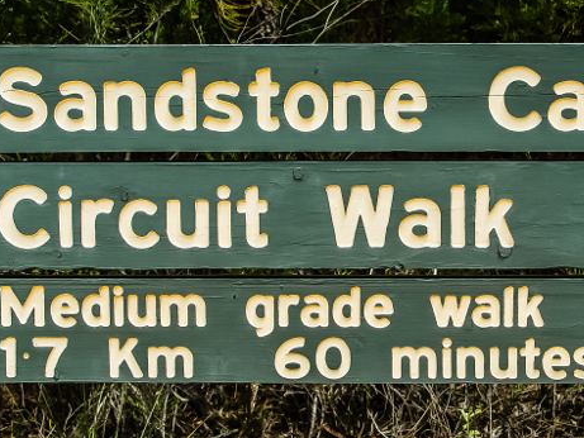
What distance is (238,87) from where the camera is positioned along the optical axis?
2343 mm

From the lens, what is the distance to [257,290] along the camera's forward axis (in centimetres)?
237

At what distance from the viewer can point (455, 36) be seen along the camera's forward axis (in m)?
4.99

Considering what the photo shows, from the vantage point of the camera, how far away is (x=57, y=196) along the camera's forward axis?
7.89ft

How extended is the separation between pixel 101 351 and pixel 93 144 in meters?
0.41

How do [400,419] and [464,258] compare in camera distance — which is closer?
[464,258]

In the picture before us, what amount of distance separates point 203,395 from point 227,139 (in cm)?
275

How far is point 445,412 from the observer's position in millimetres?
4769

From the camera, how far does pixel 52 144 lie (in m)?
2.41

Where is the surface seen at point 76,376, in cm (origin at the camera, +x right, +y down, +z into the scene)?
(-42, 31, 241)

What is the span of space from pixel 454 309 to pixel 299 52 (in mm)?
598

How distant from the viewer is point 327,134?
7.69ft

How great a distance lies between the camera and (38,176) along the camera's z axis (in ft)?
7.89

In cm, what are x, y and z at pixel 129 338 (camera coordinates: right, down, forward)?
(-32, 24, 240)

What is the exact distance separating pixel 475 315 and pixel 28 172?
3.07ft

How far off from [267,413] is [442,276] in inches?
102

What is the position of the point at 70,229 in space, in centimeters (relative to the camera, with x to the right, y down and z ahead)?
(-44, 2, 240)

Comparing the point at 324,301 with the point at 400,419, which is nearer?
the point at 324,301

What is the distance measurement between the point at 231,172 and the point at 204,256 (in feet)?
0.58

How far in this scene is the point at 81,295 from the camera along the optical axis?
239 centimetres
